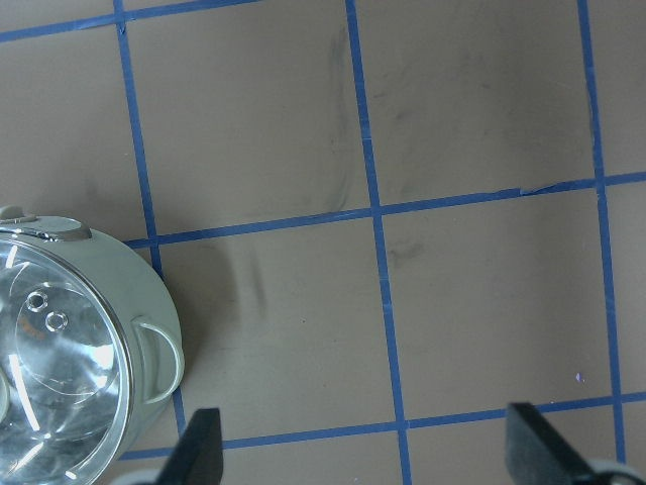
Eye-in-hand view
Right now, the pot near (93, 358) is 13.8 in from the gripper tips.
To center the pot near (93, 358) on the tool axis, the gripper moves 8.8 in left and 2.8 in down.
